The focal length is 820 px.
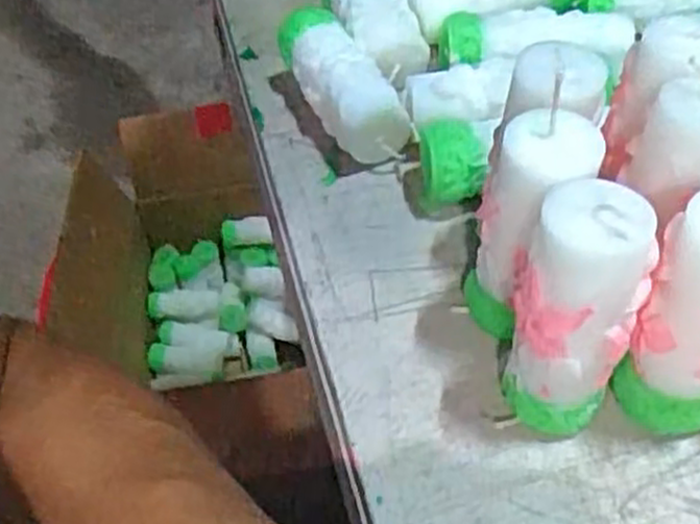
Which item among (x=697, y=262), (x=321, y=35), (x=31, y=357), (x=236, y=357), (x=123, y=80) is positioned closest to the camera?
(x=697, y=262)

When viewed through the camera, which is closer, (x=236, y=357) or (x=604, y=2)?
(x=604, y=2)

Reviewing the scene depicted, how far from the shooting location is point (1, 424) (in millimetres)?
363

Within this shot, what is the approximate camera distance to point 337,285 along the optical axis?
40.8cm

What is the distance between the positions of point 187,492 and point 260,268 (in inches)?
39.35

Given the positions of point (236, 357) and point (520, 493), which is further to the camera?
point (236, 357)

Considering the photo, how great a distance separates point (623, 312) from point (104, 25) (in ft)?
7.354

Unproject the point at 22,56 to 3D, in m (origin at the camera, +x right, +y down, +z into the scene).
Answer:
(-0.898, -0.564, 2.182)

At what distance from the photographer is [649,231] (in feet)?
0.919

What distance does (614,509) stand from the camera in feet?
1.064

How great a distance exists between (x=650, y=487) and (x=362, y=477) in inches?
4.39

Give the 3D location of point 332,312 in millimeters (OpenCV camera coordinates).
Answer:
(-9, 24, 398)

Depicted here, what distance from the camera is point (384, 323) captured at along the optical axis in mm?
388

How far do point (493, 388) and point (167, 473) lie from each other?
0.467ft

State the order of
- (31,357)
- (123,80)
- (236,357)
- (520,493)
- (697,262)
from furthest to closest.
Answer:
(123,80) → (236,357) → (31,357) → (520,493) → (697,262)

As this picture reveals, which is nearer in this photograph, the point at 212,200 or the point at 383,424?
the point at 383,424

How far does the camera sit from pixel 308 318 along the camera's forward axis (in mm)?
398

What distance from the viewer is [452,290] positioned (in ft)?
1.304

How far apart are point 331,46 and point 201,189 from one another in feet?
2.970

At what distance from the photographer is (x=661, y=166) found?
0.323 m

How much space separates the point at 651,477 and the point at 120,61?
209.2cm

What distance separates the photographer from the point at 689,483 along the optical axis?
0.332 meters

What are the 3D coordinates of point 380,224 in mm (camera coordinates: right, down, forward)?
(15, -20, 431)
